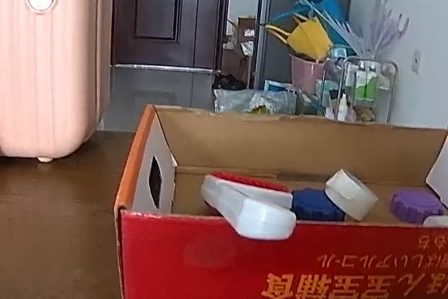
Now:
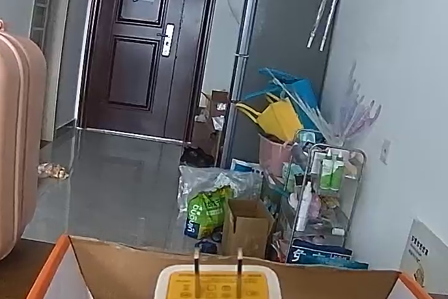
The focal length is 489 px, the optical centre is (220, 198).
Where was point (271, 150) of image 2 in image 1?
[303, 69]
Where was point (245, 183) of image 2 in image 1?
[280, 102]
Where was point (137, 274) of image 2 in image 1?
[217, 138]
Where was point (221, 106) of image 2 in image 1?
[248, 32]
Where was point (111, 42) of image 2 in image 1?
out of view
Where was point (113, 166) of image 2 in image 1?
[147, 97]
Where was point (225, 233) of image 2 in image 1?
hidden
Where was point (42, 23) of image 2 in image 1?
out of view
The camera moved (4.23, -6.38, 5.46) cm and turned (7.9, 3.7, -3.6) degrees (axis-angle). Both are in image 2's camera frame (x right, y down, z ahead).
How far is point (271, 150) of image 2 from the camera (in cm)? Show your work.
Same point in image 1: (303, 69)
Lens distortion: too large to triangulate
Depth ≈ 266.6 cm
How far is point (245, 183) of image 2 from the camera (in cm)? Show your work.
Same point in image 1: (280, 102)
Lens distortion: small
Corrected for the turn = (280, 102) rotated by (-7.9, -3.7, 3.6) degrees = (251, 174)
Parallax in y = 174 - 183 = -9 px, too small to triangulate
Depth ≈ 274.0 cm
